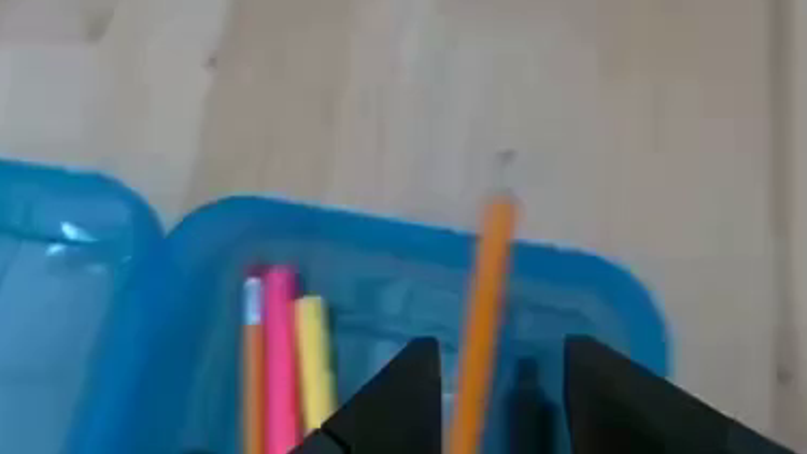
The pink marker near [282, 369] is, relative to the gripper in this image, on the left.
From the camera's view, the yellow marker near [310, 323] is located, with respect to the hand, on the left.
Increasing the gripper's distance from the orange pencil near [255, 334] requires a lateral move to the right.
